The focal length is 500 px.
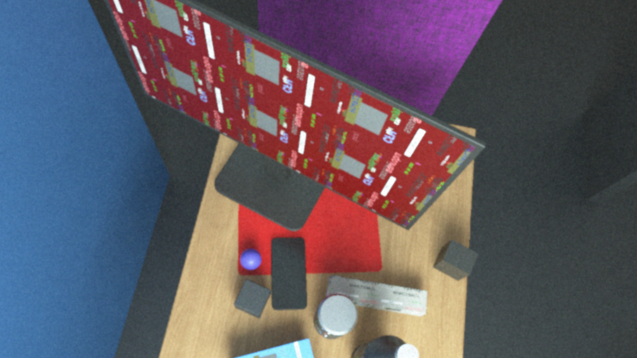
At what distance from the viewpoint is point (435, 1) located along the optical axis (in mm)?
1288

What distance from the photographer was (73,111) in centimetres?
106.7

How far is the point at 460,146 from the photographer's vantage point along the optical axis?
2.177 ft

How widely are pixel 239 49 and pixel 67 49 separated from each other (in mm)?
475

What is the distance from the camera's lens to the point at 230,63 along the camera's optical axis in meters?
0.77

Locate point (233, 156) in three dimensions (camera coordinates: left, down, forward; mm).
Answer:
(190, -51, 1124)

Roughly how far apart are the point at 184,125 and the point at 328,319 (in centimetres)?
129.4

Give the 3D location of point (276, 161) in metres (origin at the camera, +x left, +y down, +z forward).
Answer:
(0.084, -0.035, 1.007)

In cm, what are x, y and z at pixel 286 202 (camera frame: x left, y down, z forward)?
(7.1, 5.2, 109.4)

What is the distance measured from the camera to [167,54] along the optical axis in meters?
0.84

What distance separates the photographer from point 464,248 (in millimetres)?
1033

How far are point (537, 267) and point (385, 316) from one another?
1113 millimetres

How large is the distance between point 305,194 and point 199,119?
0.905ft

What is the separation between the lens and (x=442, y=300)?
1.06 meters

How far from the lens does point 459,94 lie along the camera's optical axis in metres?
2.17

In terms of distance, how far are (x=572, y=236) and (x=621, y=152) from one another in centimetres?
36.0

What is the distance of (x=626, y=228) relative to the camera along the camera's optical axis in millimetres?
2001
